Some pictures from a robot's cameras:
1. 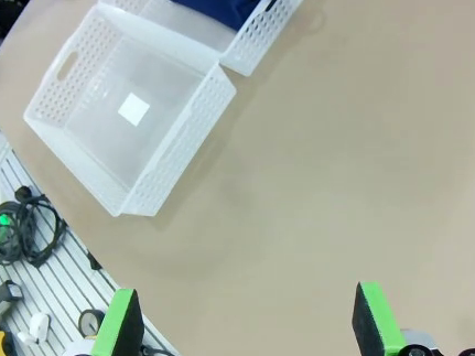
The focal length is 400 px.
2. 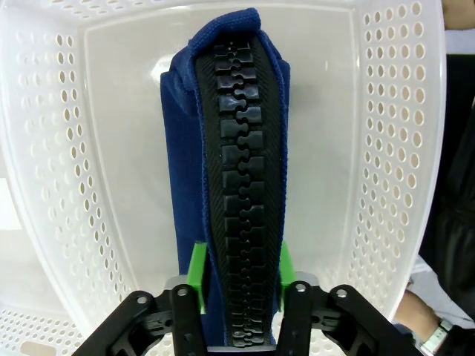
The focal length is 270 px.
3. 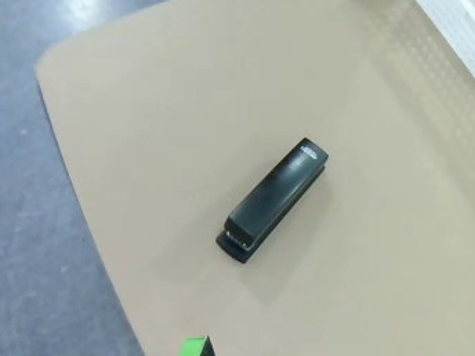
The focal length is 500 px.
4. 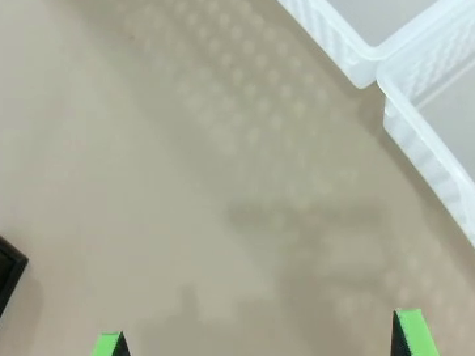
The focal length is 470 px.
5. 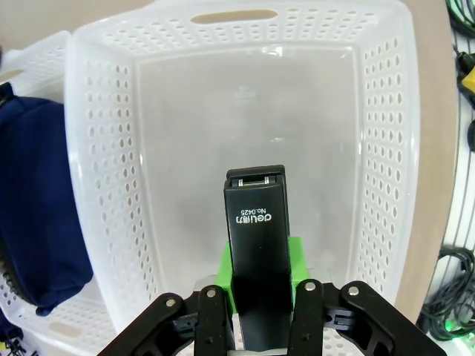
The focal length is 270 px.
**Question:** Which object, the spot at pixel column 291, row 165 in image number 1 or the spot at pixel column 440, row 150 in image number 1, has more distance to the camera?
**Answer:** spot at pixel column 291, row 165 in image number 1

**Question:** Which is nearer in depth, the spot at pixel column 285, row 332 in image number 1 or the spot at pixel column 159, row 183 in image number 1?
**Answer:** spot at pixel column 285, row 332 in image number 1

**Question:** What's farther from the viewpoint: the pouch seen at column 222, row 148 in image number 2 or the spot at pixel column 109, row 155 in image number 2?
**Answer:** spot at pixel column 109, row 155 in image number 2

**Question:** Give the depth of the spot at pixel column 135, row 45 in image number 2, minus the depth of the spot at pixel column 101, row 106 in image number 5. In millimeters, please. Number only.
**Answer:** -25

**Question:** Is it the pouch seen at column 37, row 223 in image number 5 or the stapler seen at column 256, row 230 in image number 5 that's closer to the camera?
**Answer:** stapler

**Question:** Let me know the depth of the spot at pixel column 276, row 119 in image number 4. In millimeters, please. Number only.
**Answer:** 267

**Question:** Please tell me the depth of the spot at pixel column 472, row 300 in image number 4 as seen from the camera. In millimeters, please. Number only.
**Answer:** 234

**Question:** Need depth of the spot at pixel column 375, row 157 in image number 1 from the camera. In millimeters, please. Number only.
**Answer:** 401

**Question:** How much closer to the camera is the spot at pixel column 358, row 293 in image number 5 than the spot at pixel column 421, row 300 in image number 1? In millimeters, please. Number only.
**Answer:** 251

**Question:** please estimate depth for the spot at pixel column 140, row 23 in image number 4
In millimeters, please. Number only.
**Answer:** 290

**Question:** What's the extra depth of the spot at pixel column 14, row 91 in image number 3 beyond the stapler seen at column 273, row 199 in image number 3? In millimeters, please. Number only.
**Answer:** 1135

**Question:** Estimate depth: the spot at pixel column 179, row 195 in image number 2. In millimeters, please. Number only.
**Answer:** 166

